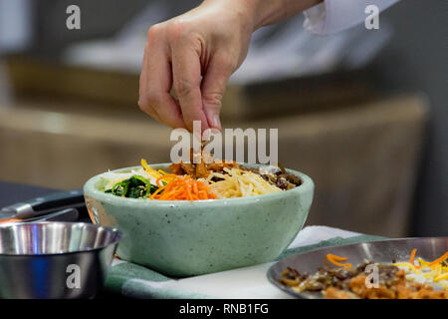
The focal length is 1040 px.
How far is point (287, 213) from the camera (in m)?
0.857
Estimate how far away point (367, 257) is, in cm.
82.5
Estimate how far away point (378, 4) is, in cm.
113.8
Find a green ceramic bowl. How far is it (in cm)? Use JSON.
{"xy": [201, 227], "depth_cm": 82.5}
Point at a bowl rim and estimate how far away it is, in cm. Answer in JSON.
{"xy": [236, 200], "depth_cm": 82.4}
